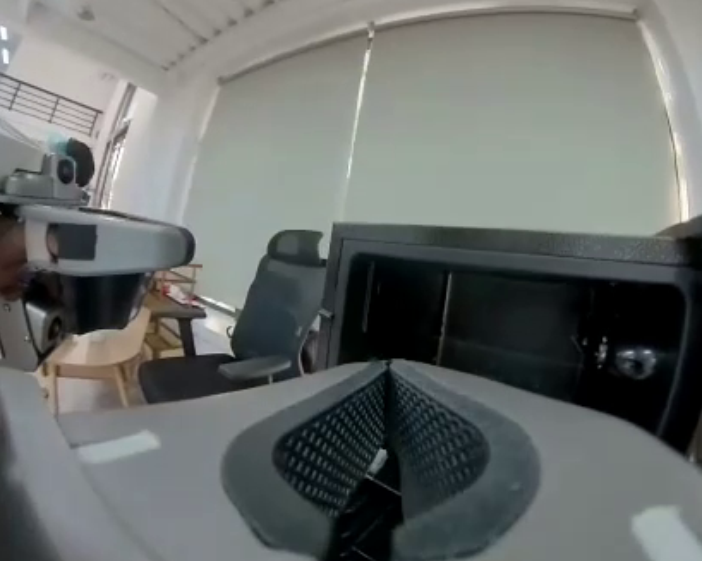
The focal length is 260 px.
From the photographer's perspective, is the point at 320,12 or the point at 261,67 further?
the point at 261,67

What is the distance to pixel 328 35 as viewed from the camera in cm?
139.4

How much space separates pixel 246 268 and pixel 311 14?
186.1 centimetres

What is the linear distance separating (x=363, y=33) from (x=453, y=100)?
90.8 centimetres

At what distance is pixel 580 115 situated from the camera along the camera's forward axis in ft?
2.553

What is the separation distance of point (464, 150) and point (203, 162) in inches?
86.68

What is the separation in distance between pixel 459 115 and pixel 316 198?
918mm

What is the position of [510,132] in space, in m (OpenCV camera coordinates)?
(0.746, -0.686, 0.959)

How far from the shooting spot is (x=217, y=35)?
1.724 m

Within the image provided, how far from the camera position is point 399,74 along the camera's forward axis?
1209 mm

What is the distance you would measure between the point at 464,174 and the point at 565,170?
0.479 m

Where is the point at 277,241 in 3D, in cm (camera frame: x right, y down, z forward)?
(-37.2, -19.1, 129.7)

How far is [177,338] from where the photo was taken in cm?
184.7

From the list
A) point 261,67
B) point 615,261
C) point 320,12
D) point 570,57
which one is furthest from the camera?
point 261,67

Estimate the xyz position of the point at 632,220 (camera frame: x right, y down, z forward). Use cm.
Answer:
(120.7, -21.1, 72.3)

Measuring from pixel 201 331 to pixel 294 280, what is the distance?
106.6cm

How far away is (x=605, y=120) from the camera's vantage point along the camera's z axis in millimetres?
721

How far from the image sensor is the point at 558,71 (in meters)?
0.790

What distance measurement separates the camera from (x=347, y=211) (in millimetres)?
1390

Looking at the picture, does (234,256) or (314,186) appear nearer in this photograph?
(314,186)

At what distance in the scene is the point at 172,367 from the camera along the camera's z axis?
0.934m

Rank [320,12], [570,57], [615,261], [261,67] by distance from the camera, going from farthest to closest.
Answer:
[261,67]
[320,12]
[570,57]
[615,261]

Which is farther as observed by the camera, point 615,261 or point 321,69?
point 321,69
